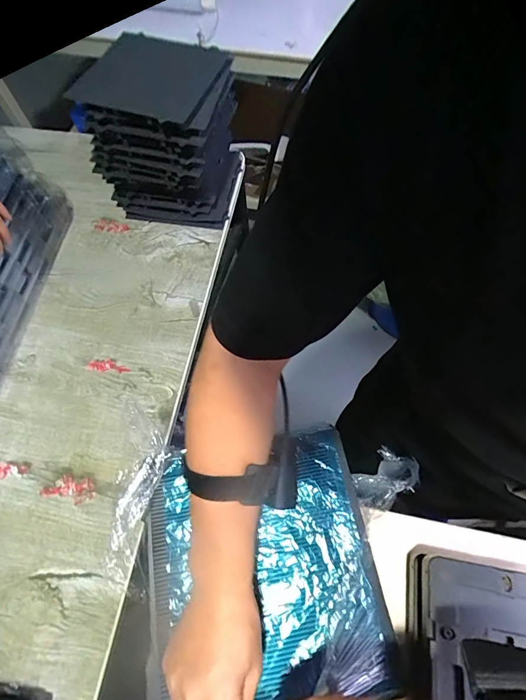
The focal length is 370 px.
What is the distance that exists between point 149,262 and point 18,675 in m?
0.579

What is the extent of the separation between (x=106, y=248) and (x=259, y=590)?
59.2cm

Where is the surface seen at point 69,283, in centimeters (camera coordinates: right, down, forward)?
(-32.7, -11.3, 62.6)

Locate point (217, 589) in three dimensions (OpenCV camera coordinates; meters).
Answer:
(-0.038, 0.199, 0.307)

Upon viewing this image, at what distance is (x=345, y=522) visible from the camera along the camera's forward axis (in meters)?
0.389

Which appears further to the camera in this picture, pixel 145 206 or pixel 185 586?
pixel 145 206

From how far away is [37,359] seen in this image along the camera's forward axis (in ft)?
1.888

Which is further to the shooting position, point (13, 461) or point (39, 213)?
point (39, 213)

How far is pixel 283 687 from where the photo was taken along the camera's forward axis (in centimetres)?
33.5

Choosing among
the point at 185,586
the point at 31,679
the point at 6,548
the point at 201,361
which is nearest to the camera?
the point at 201,361

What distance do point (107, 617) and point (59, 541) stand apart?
11.0 centimetres

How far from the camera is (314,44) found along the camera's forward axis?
4.241 feet

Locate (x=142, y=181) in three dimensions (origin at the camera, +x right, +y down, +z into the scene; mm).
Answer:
(-210, -294, 645)

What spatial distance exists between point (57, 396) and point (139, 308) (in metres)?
0.180

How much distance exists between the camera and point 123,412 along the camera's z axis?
1.769 ft

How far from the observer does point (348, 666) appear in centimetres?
32.5

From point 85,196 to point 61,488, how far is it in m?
0.543

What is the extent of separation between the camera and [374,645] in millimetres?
338

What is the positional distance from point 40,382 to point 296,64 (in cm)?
128.7

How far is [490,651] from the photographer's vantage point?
0.250m

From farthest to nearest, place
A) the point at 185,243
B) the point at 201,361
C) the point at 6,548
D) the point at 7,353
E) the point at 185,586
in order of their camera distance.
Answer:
1. the point at 185,243
2. the point at 7,353
3. the point at 6,548
4. the point at 185,586
5. the point at 201,361

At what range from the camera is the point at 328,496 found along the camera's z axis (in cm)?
40.0

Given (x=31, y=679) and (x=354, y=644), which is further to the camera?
(x=31, y=679)
